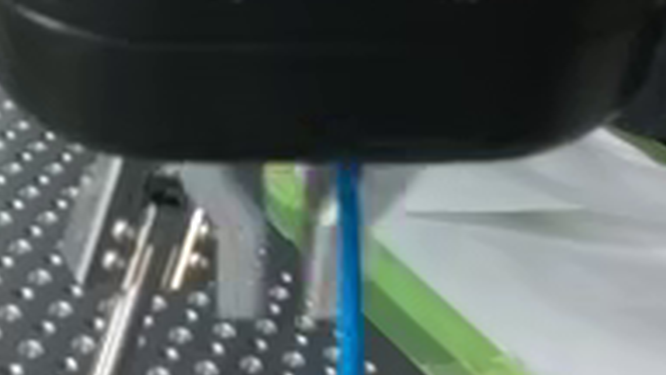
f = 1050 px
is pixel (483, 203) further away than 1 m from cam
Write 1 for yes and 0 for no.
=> 0
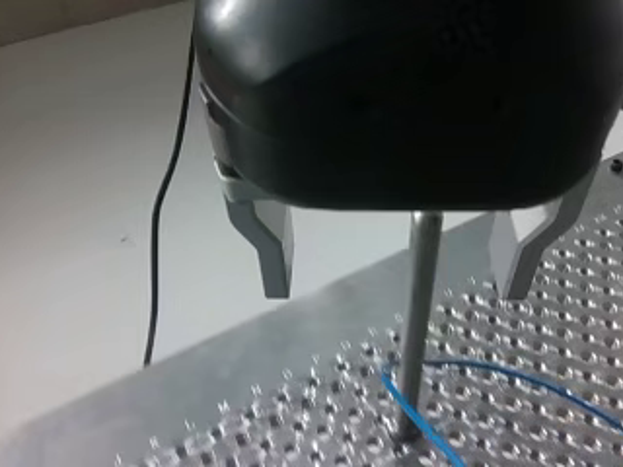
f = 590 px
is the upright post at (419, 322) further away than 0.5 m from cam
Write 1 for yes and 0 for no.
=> 0
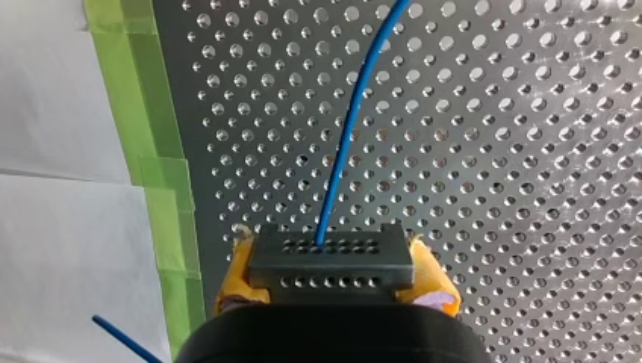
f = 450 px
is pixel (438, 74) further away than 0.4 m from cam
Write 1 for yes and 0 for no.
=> 0
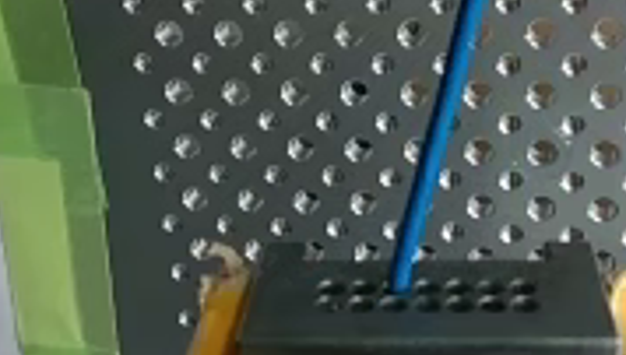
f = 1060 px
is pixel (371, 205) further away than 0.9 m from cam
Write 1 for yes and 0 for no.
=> 0
